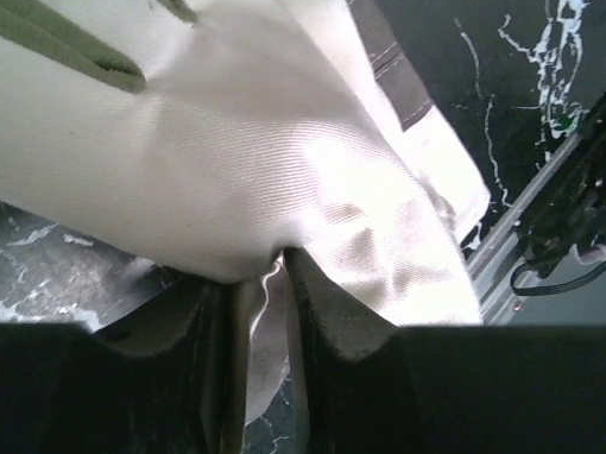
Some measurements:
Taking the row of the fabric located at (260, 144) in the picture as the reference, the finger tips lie below it.
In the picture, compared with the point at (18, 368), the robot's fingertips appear higher.
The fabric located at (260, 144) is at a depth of 11.6 centimetres.
